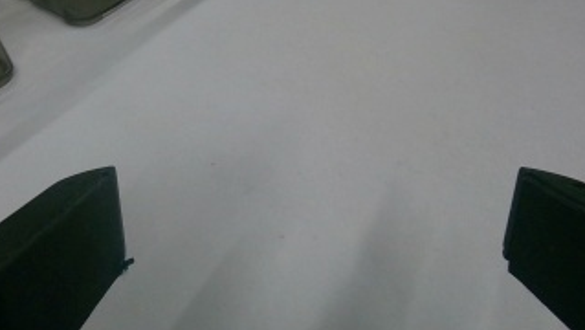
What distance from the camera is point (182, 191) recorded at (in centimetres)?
14.5

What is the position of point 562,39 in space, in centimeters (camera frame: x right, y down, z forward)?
(16.5, -7.7, 24.6)

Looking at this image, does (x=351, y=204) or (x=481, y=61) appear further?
(x=481, y=61)

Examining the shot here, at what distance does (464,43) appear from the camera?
0.229 metres

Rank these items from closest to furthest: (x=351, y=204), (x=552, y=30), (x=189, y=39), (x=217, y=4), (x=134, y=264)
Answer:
(x=134, y=264)
(x=351, y=204)
(x=189, y=39)
(x=217, y=4)
(x=552, y=30)

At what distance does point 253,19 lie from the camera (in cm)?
21.4

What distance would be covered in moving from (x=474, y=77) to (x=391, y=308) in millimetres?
137

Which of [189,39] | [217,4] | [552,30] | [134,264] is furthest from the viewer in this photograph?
[552,30]

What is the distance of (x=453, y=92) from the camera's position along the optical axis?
0.201 m

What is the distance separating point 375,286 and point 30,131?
0.467ft

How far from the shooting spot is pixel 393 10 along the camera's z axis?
239 millimetres

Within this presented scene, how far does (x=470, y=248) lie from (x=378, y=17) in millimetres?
145

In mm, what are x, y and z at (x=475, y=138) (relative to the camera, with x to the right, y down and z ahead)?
(83, -12, 184)

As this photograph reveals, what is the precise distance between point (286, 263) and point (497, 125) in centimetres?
12.5

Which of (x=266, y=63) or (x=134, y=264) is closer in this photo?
(x=134, y=264)

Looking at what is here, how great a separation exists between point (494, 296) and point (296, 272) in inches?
2.71

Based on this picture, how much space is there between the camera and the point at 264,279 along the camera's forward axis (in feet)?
0.428

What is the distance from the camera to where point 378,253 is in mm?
142

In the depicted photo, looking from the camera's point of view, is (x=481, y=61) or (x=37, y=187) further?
(x=481, y=61)

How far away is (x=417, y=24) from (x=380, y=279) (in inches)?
6.32

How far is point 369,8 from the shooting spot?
23.7 cm

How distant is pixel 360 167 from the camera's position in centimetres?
16.4

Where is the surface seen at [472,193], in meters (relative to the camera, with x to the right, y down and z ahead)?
(0.073, 0.011, 0.165)
